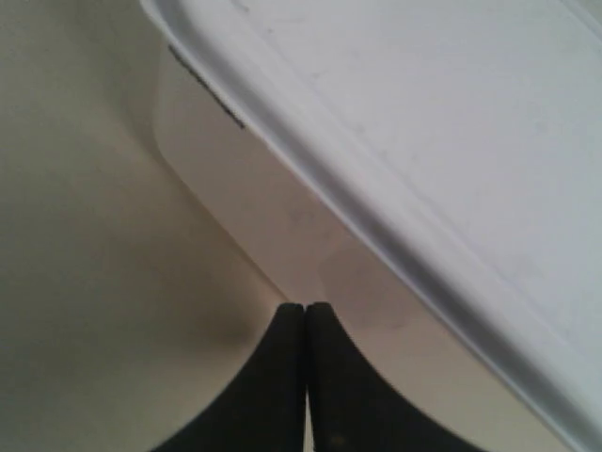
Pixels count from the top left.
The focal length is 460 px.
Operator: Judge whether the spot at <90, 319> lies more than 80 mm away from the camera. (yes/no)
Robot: Yes.
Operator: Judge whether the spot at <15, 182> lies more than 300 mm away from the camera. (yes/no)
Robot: No.
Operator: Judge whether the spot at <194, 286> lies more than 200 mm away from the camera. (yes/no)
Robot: No.
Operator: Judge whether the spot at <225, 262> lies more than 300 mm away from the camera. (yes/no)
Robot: No.
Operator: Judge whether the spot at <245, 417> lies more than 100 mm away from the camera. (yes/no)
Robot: No.
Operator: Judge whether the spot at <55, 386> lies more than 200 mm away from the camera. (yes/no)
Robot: No.
